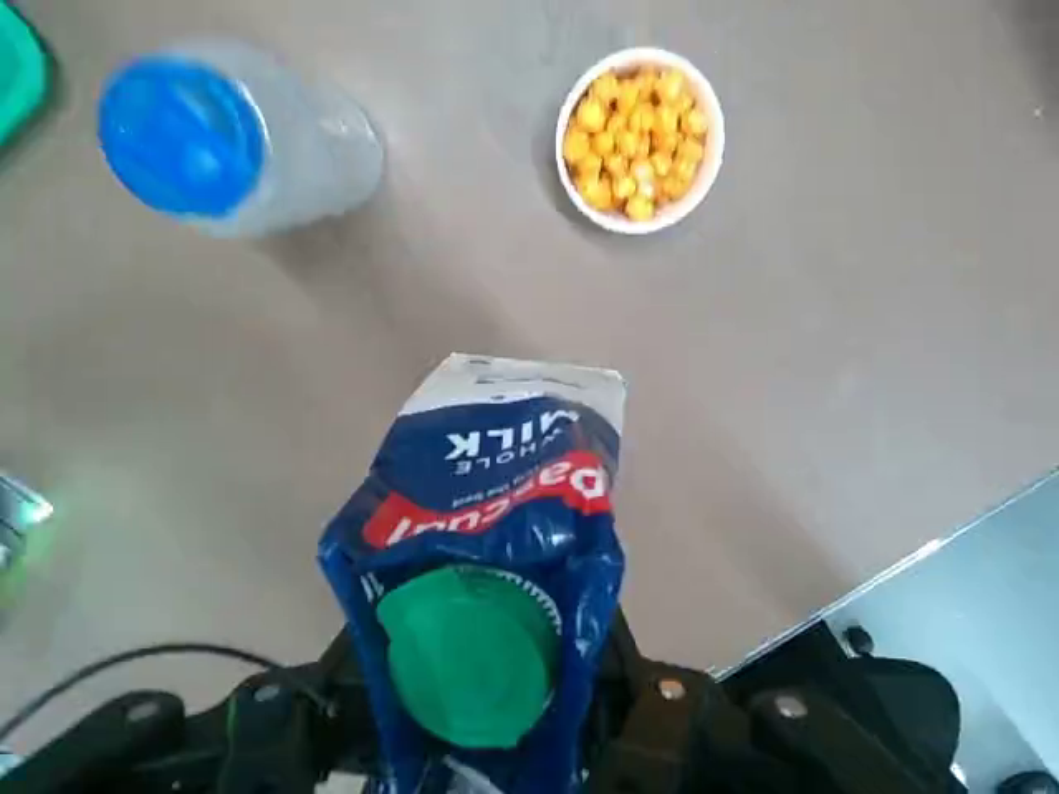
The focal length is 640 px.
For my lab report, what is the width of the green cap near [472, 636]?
That'd be about 2.6 cm.

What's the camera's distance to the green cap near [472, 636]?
It's about 9.7 cm away.

